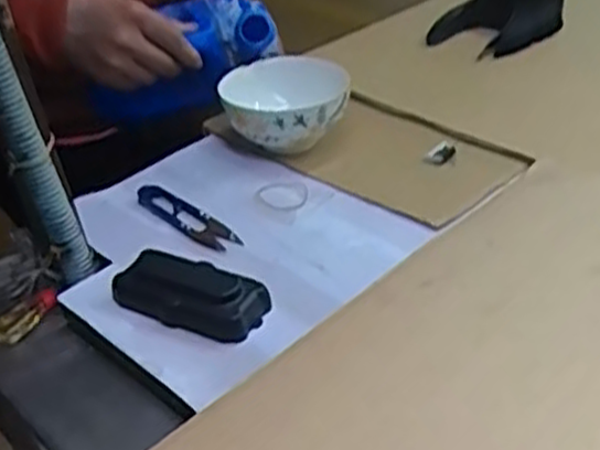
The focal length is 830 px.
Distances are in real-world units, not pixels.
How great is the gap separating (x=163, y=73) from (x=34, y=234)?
190 mm

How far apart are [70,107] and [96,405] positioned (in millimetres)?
424

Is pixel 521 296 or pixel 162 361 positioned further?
pixel 162 361

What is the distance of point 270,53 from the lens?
78.4 cm

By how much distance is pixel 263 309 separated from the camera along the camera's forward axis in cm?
56.8

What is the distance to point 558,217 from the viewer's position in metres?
0.475

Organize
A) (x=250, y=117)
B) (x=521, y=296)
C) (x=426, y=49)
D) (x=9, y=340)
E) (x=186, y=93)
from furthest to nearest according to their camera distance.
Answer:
(x=426, y=49) > (x=186, y=93) > (x=250, y=117) > (x=9, y=340) > (x=521, y=296)

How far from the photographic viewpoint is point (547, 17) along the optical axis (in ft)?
2.906

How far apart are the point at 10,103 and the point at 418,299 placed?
29.4 cm

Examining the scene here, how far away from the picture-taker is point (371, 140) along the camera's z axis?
0.736 metres

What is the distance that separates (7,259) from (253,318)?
0.820 feet

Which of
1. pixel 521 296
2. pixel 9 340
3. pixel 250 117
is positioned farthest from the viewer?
pixel 250 117

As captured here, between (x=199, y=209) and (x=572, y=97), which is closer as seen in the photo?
(x=199, y=209)

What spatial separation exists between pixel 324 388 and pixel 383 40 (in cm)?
60.0

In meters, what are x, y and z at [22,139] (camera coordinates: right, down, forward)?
(-0.186, -0.057, 0.563)

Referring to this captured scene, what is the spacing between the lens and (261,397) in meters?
0.380

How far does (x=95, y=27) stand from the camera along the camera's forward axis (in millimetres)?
733

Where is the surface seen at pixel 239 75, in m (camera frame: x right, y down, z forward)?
(-0.055, -0.136, 0.759)

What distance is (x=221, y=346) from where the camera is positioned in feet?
1.794

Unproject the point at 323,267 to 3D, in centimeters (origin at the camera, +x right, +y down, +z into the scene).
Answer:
(1.7, 3.1, 61.3)

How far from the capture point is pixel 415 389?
0.381 metres

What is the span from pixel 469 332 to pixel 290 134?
33.8cm

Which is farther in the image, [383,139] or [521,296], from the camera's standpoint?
[383,139]
